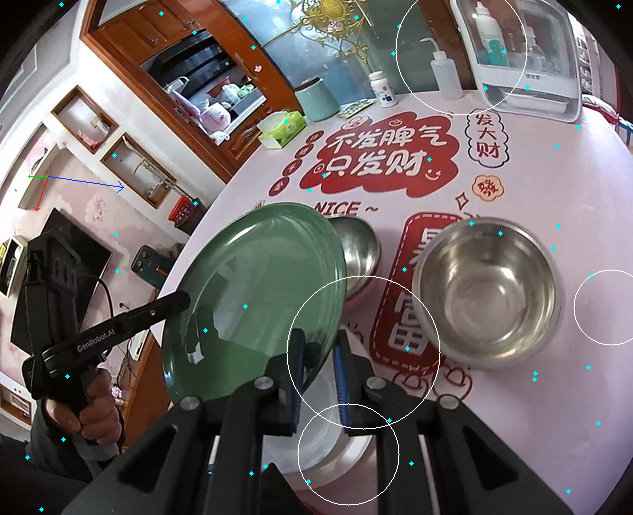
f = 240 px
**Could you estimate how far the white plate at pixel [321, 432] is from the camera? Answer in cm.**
22.3 centimeters

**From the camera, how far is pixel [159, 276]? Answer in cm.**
139.6 centimeters

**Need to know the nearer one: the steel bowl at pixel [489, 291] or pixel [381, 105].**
The steel bowl at pixel [489, 291]

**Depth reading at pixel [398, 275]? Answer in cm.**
28.3 centimeters

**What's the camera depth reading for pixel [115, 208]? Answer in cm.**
125.5 centimeters

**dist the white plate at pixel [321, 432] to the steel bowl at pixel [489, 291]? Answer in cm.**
23.8 centimeters

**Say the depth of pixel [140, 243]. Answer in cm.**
147.2 centimeters

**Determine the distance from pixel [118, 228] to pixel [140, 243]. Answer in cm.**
22.1 centimeters

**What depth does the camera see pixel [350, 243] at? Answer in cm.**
27.5 centimeters

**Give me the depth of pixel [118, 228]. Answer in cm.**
131.6 centimeters

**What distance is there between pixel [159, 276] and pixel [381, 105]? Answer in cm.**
159.7 centimeters

